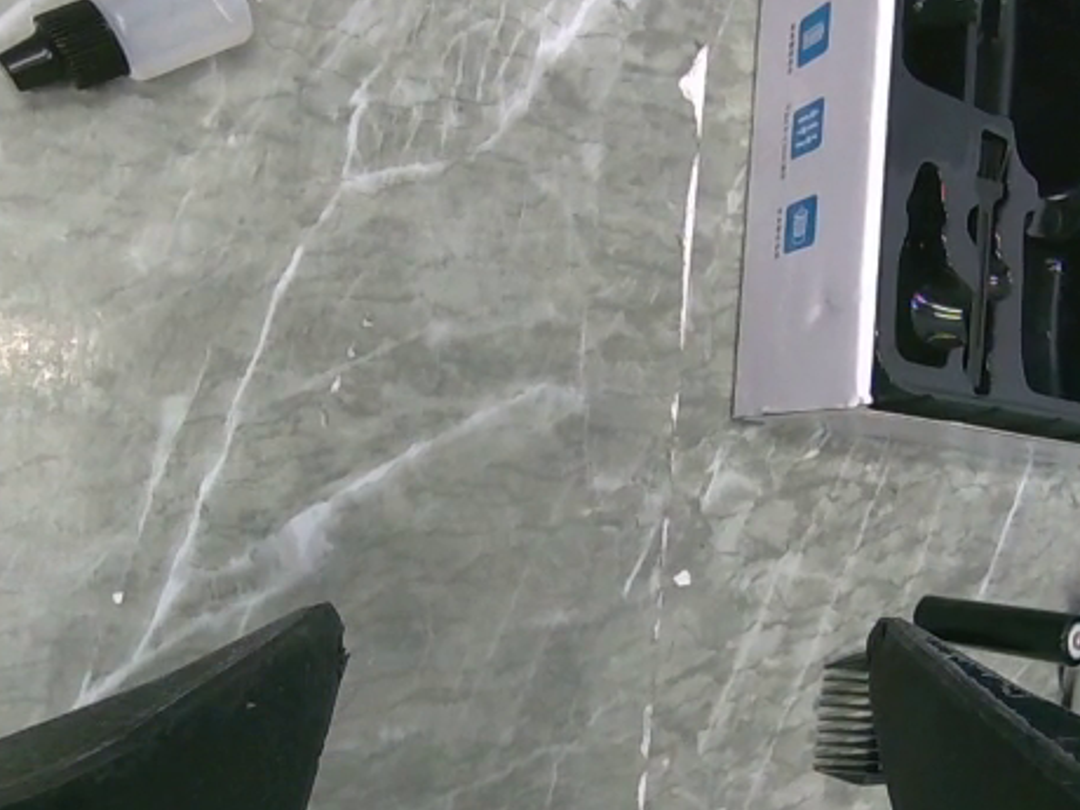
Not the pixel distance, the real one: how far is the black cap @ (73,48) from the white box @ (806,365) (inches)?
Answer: 7.8 in
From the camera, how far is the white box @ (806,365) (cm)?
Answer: 27.7 cm
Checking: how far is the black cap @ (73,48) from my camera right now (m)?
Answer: 0.200 m
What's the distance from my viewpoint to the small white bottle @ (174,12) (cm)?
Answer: 20.9 cm
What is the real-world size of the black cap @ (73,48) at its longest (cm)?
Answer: 2.4 cm
